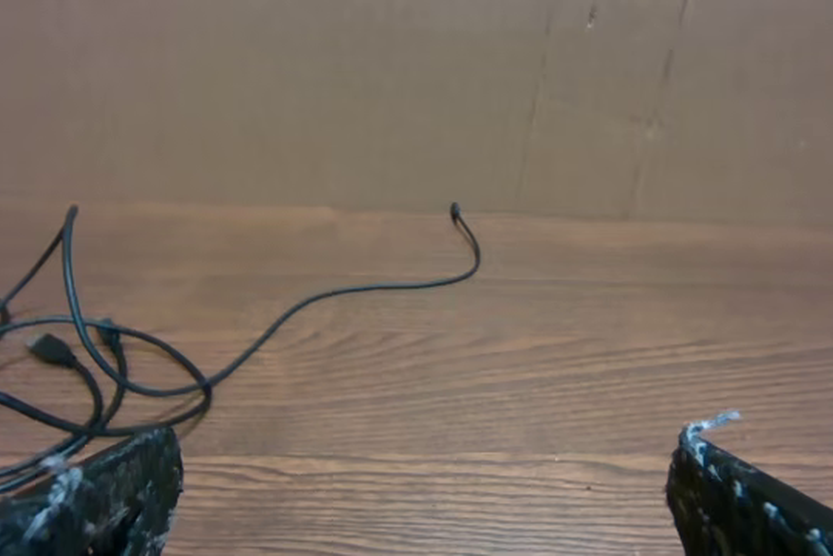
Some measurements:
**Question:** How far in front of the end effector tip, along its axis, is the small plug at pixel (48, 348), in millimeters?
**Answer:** 222 millimeters more.

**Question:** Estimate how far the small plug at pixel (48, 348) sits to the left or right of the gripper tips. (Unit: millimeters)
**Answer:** Probably 271 millimeters left.

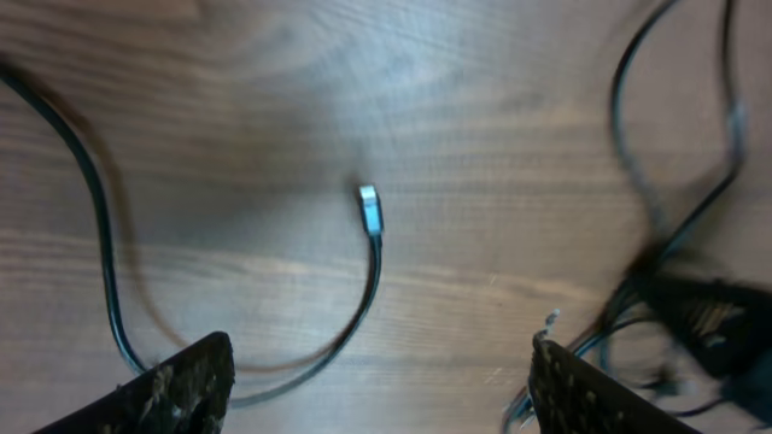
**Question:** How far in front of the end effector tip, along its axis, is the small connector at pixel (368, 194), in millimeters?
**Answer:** 135 millimeters more.

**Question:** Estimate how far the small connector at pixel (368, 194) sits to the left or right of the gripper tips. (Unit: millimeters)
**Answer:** Probably 10 millimeters left.

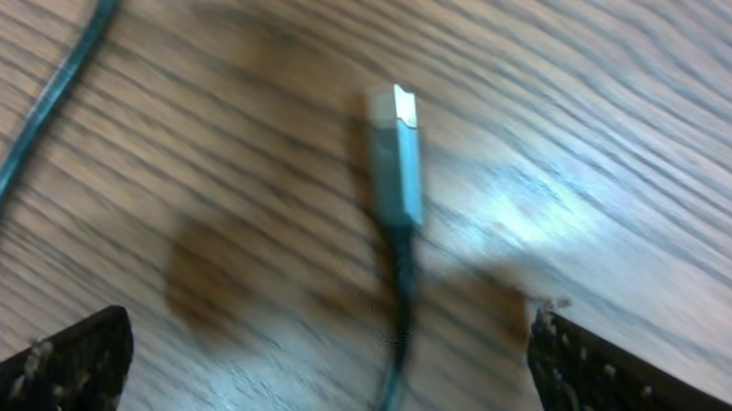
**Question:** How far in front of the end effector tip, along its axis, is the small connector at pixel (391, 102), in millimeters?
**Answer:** 31 millimeters more.

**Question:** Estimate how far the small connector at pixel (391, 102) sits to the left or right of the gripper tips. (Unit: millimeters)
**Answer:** Probably 16 millimeters right.

